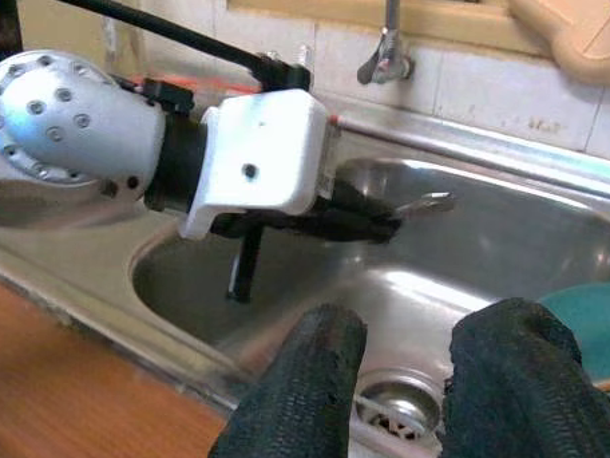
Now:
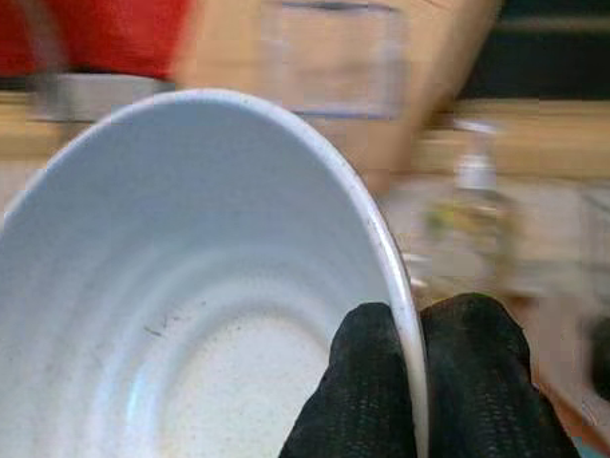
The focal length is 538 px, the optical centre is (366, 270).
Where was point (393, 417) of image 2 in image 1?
on the gripper
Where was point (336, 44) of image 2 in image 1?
out of view
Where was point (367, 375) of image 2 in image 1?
on the gripper
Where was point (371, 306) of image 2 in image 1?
on the gripper
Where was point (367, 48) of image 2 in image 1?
out of view
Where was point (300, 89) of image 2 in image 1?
out of view
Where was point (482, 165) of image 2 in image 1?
out of view
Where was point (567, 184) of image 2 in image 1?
out of view
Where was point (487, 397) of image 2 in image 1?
on the gripper
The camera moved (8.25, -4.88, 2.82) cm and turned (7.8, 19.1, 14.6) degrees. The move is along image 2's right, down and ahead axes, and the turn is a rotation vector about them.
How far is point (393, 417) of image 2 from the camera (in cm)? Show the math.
In image 1: it moves with the camera, so can't triangulate
Depth ≈ 6.3 cm
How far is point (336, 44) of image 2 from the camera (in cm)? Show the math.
In image 1: out of view, so can't triangulate
Depth ≈ 51.2 cm
